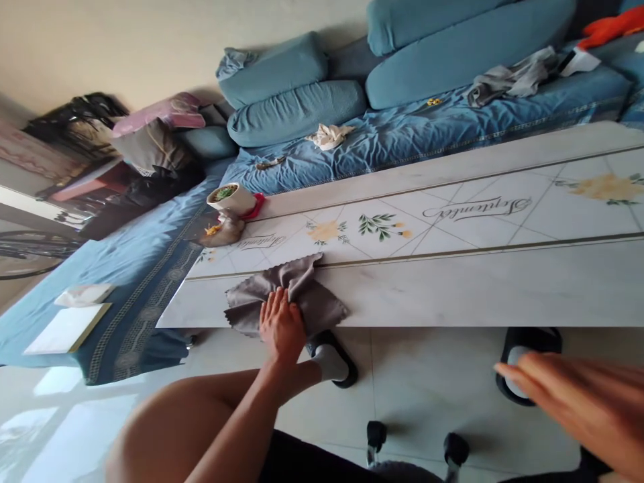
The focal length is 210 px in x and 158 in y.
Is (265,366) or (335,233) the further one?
(335,233)

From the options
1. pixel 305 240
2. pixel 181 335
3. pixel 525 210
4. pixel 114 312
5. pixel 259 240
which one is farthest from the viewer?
pixel 181 335

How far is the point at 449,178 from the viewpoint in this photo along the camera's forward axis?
0.53m

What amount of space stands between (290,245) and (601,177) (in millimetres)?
727

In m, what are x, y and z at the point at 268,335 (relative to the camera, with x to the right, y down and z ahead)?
(-0.099, 0.238, 0.417)

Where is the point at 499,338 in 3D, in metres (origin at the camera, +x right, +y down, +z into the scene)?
(0.539, 0.389, 0.574)

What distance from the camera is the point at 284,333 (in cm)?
40.4

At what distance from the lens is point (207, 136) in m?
1.46

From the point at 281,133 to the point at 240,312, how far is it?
53.17 inches

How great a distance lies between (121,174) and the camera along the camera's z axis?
183.8cm

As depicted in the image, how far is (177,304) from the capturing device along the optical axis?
0.66 meters

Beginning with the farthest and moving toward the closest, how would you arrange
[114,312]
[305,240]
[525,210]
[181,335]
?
[181,335] > [114,312] > [305,240] > [525,210]

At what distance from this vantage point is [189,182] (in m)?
1.54

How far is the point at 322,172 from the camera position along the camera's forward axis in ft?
3.30

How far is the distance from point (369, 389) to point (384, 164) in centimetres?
111.5

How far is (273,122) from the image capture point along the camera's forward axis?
1.28 metres

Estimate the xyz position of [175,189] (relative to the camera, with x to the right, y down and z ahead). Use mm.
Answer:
(-913, -442, 1444)

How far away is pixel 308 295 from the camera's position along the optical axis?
1.481 feet

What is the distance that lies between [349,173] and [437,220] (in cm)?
64.6

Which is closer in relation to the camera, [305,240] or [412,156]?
[305,240]

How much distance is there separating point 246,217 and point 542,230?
0.80 m

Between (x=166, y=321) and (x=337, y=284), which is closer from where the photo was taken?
(x=337, y=284)

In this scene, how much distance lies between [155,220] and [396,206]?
1405 millimetres
